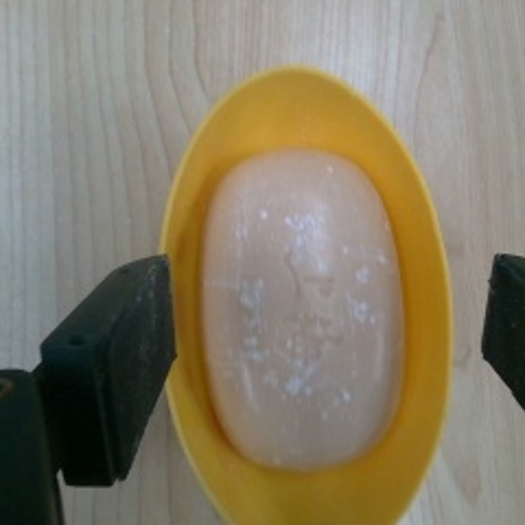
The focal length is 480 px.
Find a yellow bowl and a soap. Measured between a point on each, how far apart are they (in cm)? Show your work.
Yellow bowl: pixel (353, 493), depth ≈ 12.8 cm
Soap: pixel (300, 292), depth ≈ 12.4 cm
Offset across the image ≈ 5.7 cm
Depth offset = 12.8 - 12.4 = 0.4 cm
Total distance = √(offset across the image² + depth offset²) = √(5.7² + 0.4²) = 5.7 cm
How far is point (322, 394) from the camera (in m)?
0.124
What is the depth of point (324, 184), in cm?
13.0
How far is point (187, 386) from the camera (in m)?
0.111
